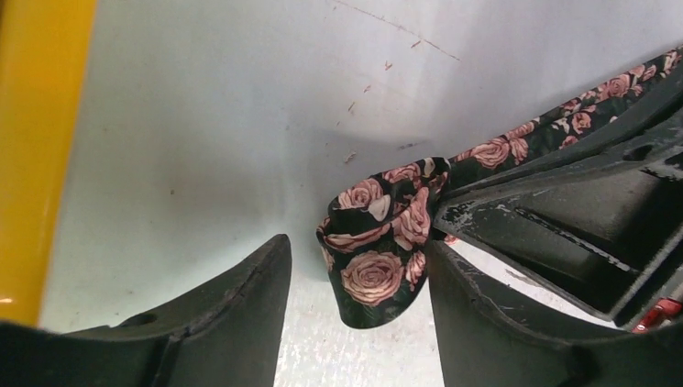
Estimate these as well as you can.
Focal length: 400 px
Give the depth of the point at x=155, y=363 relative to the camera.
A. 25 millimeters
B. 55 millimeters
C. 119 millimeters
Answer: B. 55 millimeters
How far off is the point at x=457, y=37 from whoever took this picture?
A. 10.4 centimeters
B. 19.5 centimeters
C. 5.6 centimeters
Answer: B. 19.5 centimeters
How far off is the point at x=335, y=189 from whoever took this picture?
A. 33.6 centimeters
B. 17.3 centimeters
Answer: B. 17.3 centimeters
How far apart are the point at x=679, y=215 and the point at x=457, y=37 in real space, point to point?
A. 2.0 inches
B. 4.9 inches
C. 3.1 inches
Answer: B. 4.9 inches
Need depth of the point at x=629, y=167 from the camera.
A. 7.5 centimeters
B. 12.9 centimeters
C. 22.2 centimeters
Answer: B. 12.9 centimeters
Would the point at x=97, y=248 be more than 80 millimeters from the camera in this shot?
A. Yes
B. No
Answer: A. Yes
